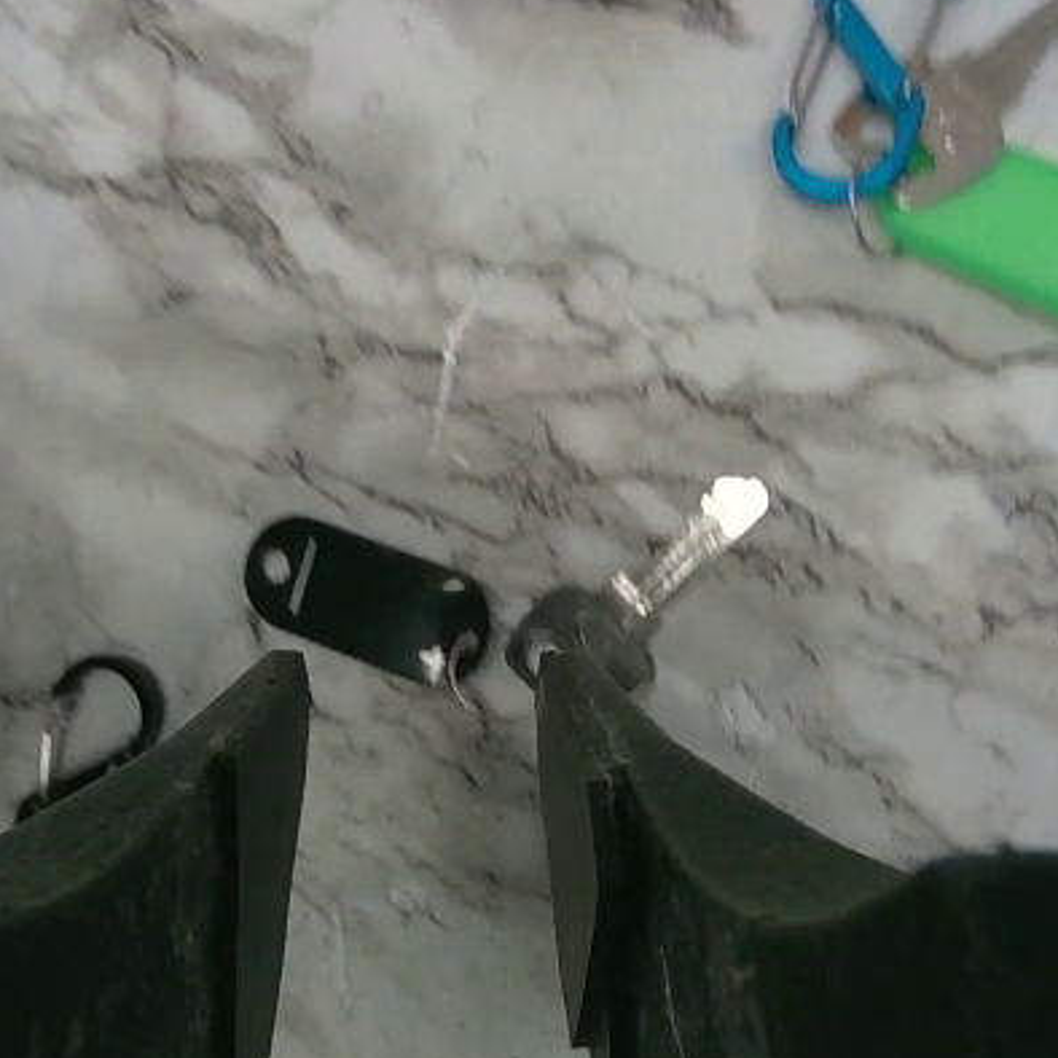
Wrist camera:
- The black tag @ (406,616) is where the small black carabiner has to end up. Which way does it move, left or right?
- right
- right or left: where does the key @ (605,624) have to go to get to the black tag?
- left
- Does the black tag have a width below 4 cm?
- yes
